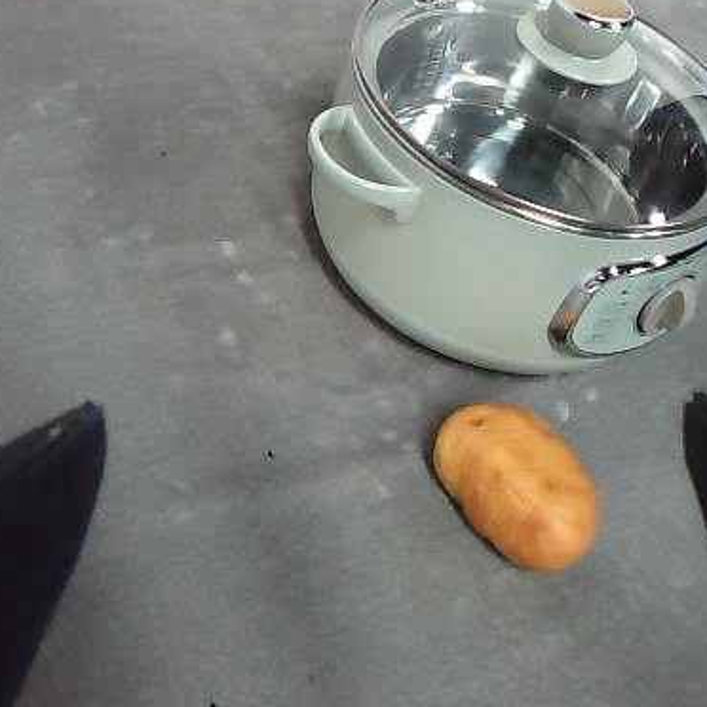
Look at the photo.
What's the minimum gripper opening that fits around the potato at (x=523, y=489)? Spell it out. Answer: Six centimetres
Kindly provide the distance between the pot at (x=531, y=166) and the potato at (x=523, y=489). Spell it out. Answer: Twenty-six centimetres
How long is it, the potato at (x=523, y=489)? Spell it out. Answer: Nine centimetres
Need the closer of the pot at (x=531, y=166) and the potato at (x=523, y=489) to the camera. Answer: The potato
